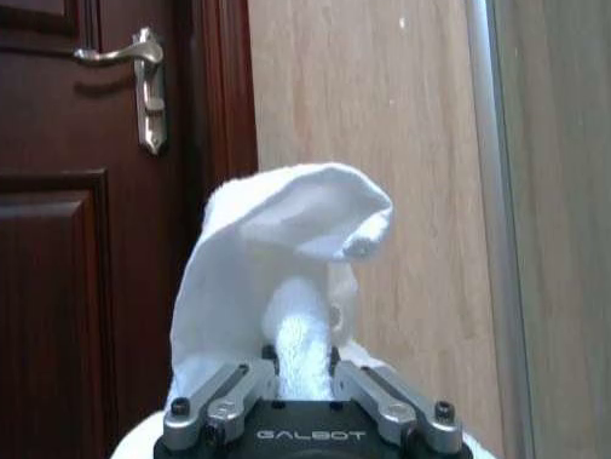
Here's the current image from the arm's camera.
Tell me the distance from the viewpoint to the surface at (443, 304). Answer in centimetres. Say it as you would aloud.
Seventy-four centimetres.
How far does the camera sit from the towel at pixel (286, 257)? Answer in centimetres. Say it as you would aloud.
Twenty-one centimetres.
Which sits further from the lens, the surface at (566, 350) or the surface at (247, 416)?
The surface at (566, 350).
